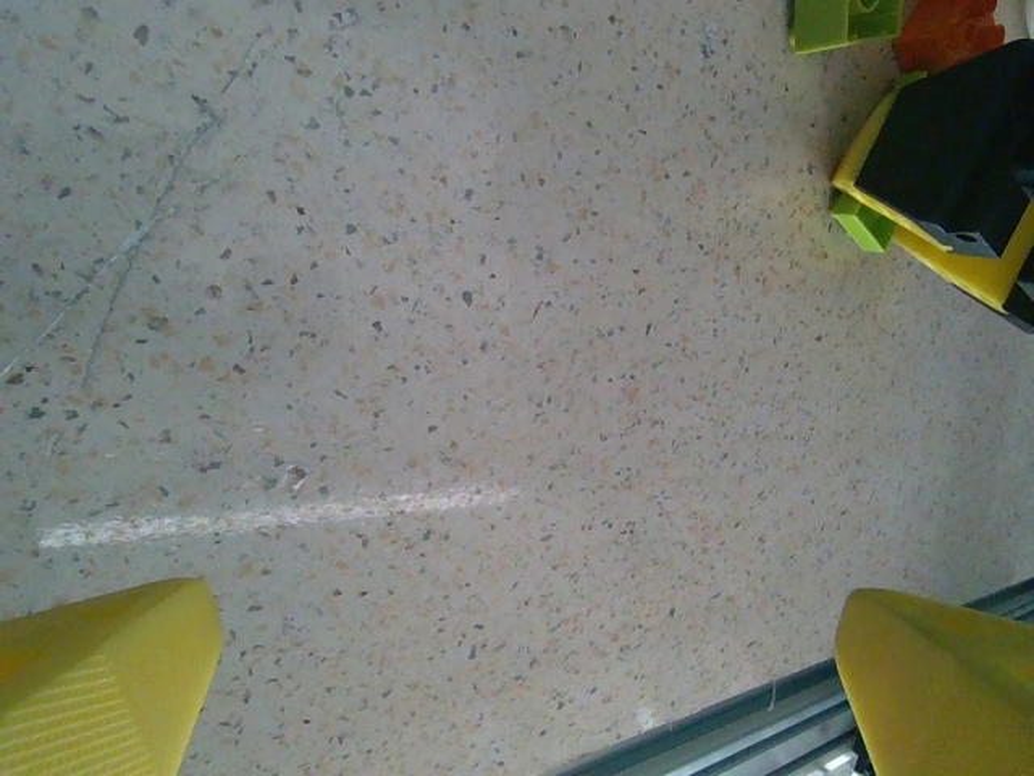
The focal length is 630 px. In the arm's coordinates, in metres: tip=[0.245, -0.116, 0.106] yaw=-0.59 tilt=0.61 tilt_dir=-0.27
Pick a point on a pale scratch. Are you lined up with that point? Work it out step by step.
Pale scratch: pixel (275, 516)
Where the gripper would land, going straight down: (331, 427)
Gap right in the picture ≈ -0.017 m
Gap up in the picture ≈ -0.022 m
Picture right, in the arm's axes = (cos(yaw), sin(yaw)) = (cos(-0.59), sin(-0.59)) = (0.831, -0.556)
Picture up, in the arm's axes = (-sin(yaw), cos(yaw)) = (0.556, 0.831)
Move = gap right × picture right + gap up × picture up = -0.017 × (0.831, -0.556) + (-0.022) × (0.556, 0.831) = (-0.026, -0.009) m
Goal = tip + move = (0.245, -0.116) + (-0.026, -0.009) = (0.219, -0.125) m
Length of the move = √((-0.026)² + (-0.009)²) = 0.028 m
Lined up (within 0.02 m)? 0.028 ≥ 0.02, so no
